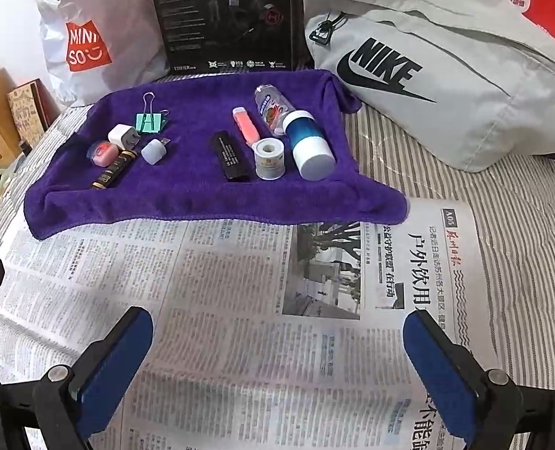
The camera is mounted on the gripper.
How far off is the spot at [316, 373] from whoever took this picture?
19.1 centimeters

Can you tell how far the spot at [257, 419] is from the camera?
17.1 centimeters

Does the spot at [465, 389] lie farther from the camera than the spot at [330, 88]?
No

Report the depth value at the spot at [452, 79].
23.7 centimeters

Looking at this photo, what's the depth of the spot at [356, 29]?
31.2 centimeters

How far is the spot at [457, 277] from where the picture was taken?
22.3 centimeters

How far is the spot at [465, 389] to the spot at [257, 419]?
15.4 centimeters

